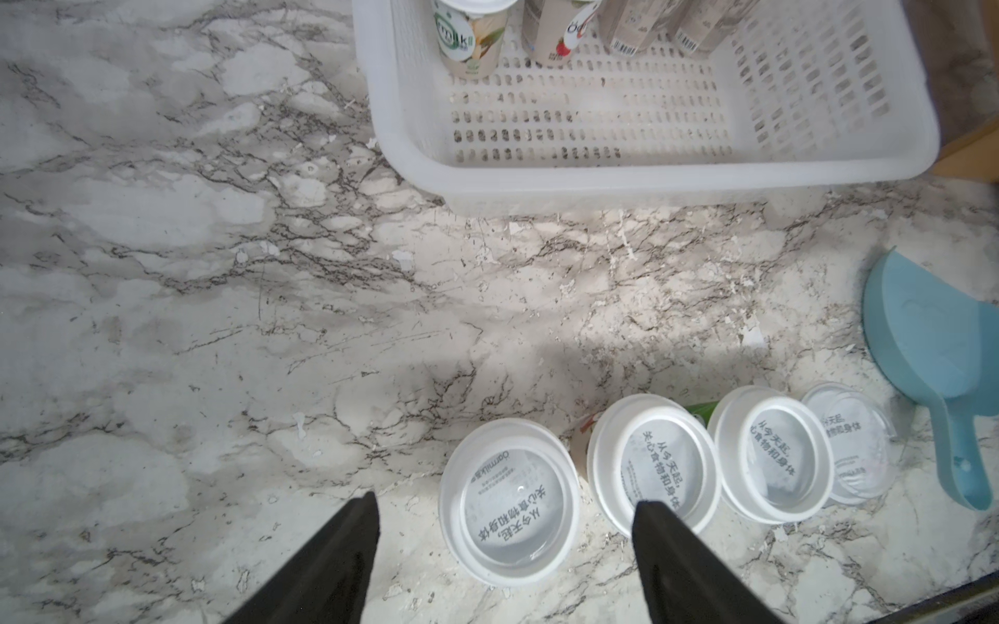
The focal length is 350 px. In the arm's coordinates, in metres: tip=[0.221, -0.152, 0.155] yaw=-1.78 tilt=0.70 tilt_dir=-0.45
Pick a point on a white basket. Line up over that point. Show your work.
White basket: at (806, 107)
Spot straight below the gripper: (476, 466)
Offset right in the image ≈ 0.245 m
Offset up in the image ≈ 0.224 m
Image right, in the arm's axes = (cos(yaw), sin(yaw)) = (cos(-1.78), sin(-1.78)) = (-0.208, -0.978)
Image up, in the arm's axes = (-sin(yaw), cos(yaw)) = (0.978, -0.208)
Move = offset right * image right + offset up * image up = 0.245 * (-0.208, -0.978) + 0.224 * (0.978, -0.208) = (0.168, -0.286) m
Target = tip + move = (0.221, -0.152) + (0.168, -0.286) = (0.389, -0.438) m
Length of the move = sqrt(0.168^2 + (-0.286)^2) = 0.332 m
Lined up before moving (within 0.02 m)? 0.332 >= 0.02, so no
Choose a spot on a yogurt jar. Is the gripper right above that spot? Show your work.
Yogurt jar: at (643, 453)
Spot straight below the gripper: (476, 466)
Offset right in the image ≈ 0.088 m
Offset up in the image ≈ 0.001 m
Image right, in the arm's axes = (cos(yaw), sin(yaw)) = (cos(-1.78), sin(-1.78)) = (-0.208, -0.978)
Image up, in the arm's axes = (-sin(yaw), cos(yaw)) = (0.978, -0.208)
Move = offset right * image right + offset up * image up = 0.088 * (-0.208, -0.978) + 0.001 * (0.978, -0.208) = (-0.017, -0.086) m
Target = tip + move = (0.221, -0.152) + (-0.017, -0.086) = (0.204, -0.238) m
Length of the move = sqrt((-0.017)^2 + (-0.086)^2) = 0.088 m
Lined up (within 0.02 m)? 0.088 >= 0.02, so no
